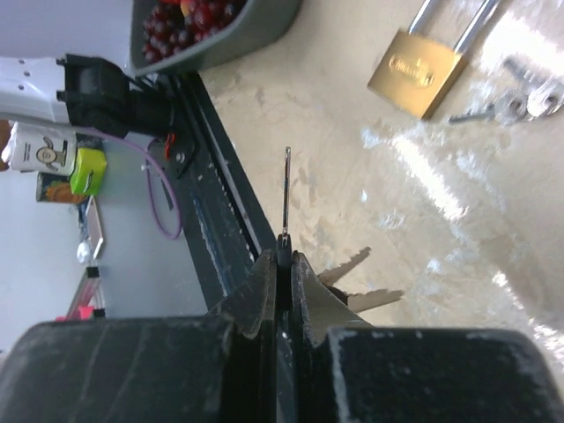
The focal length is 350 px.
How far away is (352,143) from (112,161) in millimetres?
649

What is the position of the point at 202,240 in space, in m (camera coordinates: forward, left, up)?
(0.453, 0.113, -0.030)

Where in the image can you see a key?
(286, 189)

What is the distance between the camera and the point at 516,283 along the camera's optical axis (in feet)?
0.652

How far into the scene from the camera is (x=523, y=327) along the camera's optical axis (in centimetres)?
19.6

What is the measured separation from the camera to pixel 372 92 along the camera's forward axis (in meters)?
0.277

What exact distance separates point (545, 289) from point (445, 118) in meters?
0.121

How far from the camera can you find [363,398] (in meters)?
0.030

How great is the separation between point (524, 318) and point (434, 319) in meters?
0.053

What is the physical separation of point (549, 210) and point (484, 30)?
4.69 inches

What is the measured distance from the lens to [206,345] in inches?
1.28

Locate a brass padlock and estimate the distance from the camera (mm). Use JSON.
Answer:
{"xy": [414, 70], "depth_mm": 234}

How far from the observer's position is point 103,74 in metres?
0.432

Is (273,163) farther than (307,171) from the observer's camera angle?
Yes

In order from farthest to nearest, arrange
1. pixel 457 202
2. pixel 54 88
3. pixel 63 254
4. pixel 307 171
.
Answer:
1. pixel 63 254
2. pixel 54 88
3. pixel 307 171
4. pixel 457 202

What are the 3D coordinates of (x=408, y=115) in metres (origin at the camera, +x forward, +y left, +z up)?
(0.253, -0.088, 0.074)

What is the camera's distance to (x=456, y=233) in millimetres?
225

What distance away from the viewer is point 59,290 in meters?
2.117

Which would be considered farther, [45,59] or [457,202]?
[45,59]
